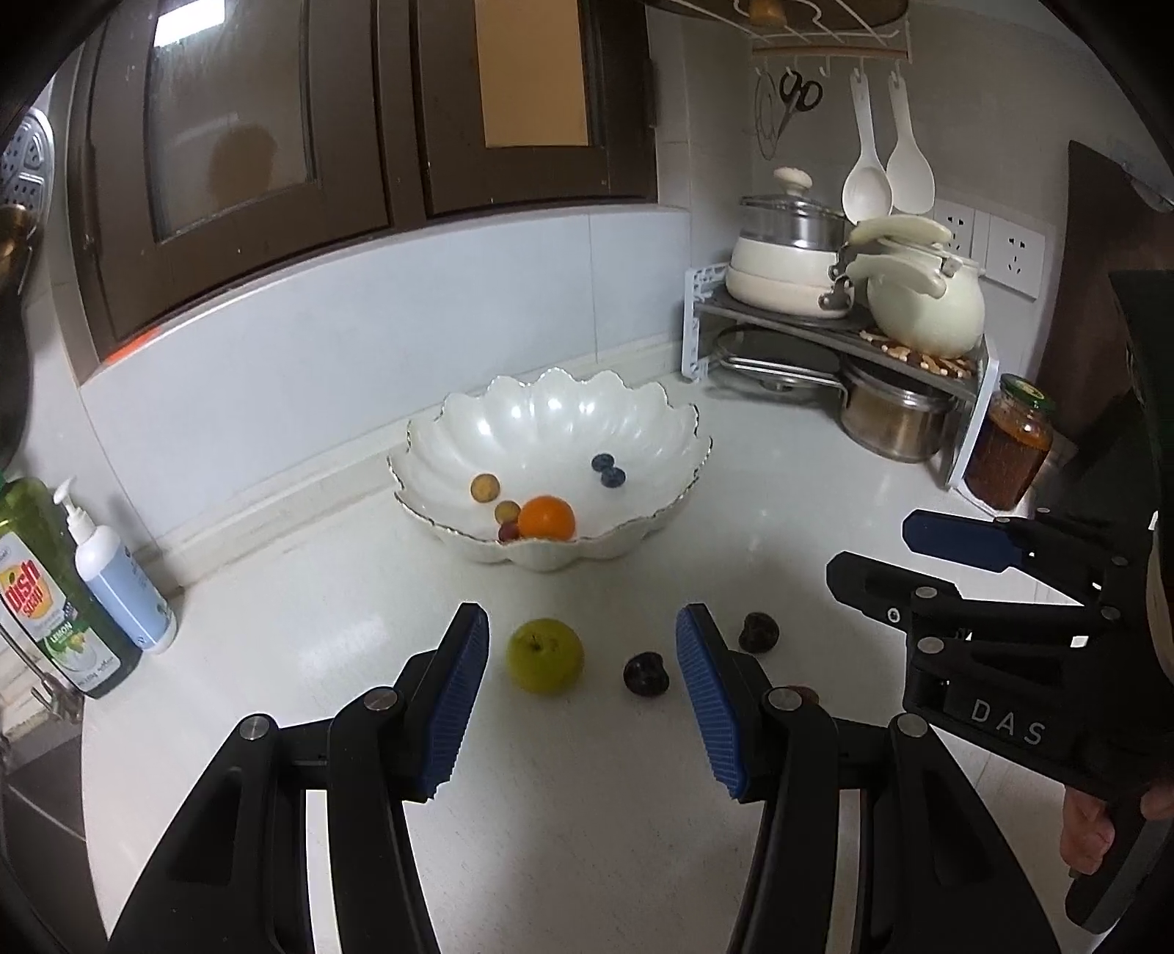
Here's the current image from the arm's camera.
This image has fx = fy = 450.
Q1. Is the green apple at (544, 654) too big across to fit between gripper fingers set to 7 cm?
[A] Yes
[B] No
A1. [B] No

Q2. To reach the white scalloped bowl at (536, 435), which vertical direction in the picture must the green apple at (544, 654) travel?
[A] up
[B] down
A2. [A] up

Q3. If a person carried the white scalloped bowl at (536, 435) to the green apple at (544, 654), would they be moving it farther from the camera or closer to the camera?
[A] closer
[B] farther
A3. [A] closer

